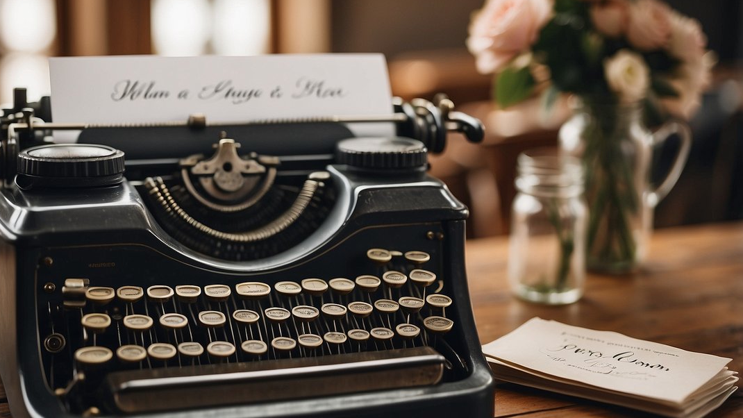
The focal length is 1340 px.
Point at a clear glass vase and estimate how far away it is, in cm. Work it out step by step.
Location: (619, 178)
Edges: (616, 102), (623, 272)
Apparent span = √((623 - 616)² + (272 - 102)²) = 170 px
Real span ≈ 14.3 cm
Distance = focal length × real span / apparent span = 1340 × 14.3 / 170 = 112.7 cm
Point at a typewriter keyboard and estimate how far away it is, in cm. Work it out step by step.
Location: (247, 339)
Edges: (45, 356), (453, 323)
Apparent span = √((453 - 45)² + (356 - 323)²) = 409 px
Real span ≈ 24.1 cm
Distance = focal length × real span / apparent span = 1340 × 24.1 / 409 = 79.0 cm
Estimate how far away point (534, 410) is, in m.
0.823
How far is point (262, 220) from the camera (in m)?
0.903
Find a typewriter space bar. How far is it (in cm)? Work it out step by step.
Location: (271, 380)
Edges: (106, 395), (442, 364)
Apparent span = √((442 - 106)² + (395 - 364)²) = 337 px
Real span ≈ 19.2 cm
Distance = focal length × real span / apparent span = 1340 × 19.2 / 337 = 76.3 cm
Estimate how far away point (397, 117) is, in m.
0.953
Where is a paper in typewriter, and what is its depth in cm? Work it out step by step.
Location: (219, 87)
Edges: (52, 89), (388, 87)
Apparent span = √((388 - 52)² + (89 - 87)²) = 336 px
Real span ≈ 23.3 cm
Distance = focal length × real span / apparent span = 1340 × 23.3 / 336 = 92.9 cm
